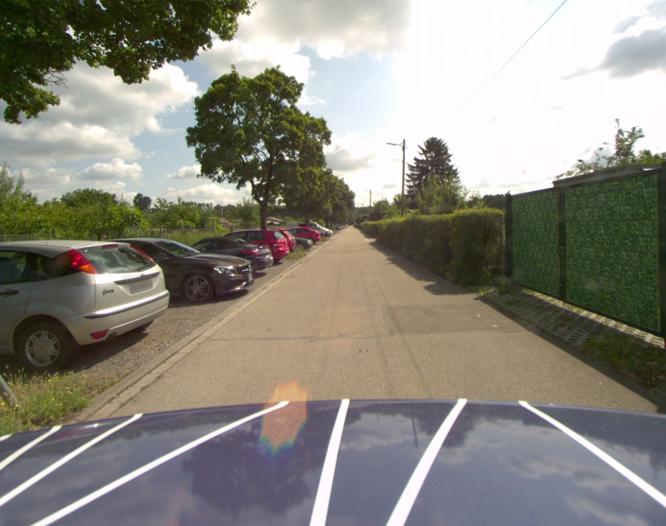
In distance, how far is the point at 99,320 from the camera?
13.6 feet

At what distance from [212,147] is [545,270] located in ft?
50.0

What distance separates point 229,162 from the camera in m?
16.1

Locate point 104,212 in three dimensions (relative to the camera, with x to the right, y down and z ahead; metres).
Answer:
(-13.91, -3.17, 21.50)

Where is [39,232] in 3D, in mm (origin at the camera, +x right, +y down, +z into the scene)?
(-11846, -1296, 14407)

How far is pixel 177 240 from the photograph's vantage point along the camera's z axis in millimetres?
18563

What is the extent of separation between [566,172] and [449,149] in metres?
48.9

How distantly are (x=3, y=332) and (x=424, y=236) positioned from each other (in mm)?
10980

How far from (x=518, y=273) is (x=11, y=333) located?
27.4 ft

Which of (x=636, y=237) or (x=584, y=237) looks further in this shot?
(x=584, y=237)

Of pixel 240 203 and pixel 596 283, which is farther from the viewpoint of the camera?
pixel 240 203

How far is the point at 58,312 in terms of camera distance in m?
3.95

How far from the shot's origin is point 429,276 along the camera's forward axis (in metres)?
10.6

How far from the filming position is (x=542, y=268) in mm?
6468

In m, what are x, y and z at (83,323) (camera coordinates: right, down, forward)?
(-2.72, 0.64, 3.99)

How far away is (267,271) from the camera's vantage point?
36.9ft

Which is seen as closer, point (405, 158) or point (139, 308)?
point (139, 308)

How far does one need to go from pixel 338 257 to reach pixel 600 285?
13609 mm

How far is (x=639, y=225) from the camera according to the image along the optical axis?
162 inches

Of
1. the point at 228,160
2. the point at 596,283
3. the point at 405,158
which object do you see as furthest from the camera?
the point at 405,158

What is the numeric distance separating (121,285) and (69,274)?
56 centimetres

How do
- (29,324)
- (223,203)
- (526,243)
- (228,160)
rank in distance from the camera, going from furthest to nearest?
(223,203)
(228,160)
(526,243)
(29,324)

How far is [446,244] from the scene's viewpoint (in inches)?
408
